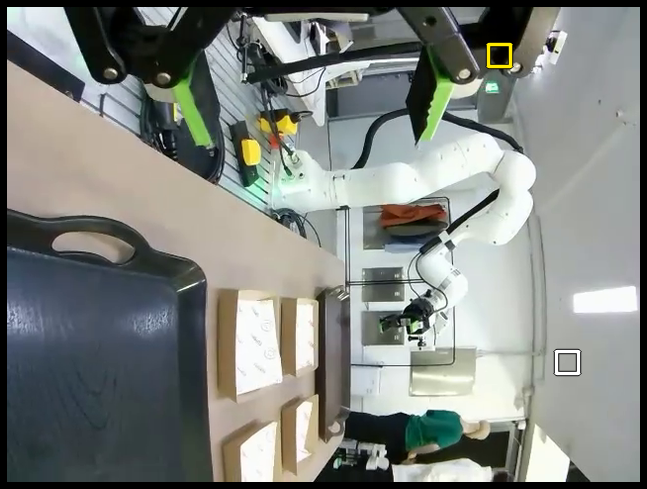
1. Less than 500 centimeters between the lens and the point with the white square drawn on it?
yes
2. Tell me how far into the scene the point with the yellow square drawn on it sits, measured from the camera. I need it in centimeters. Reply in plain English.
It's about 8.6 centimeters away.
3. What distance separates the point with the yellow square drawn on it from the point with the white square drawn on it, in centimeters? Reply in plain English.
Around 389.7 centimeters, point to point.
